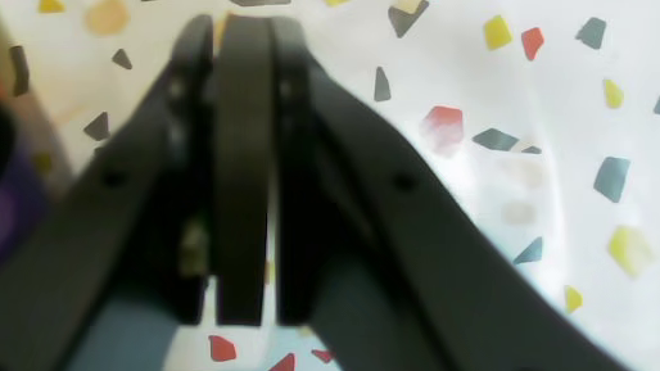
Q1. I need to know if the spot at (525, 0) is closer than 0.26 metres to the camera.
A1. yes

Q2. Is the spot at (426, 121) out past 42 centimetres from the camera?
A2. no

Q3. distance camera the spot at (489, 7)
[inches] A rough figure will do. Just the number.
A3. 7

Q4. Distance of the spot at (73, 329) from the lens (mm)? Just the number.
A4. 62

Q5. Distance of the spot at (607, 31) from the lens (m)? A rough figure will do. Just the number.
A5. 0.19

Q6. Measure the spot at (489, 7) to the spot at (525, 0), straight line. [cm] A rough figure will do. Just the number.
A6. 1

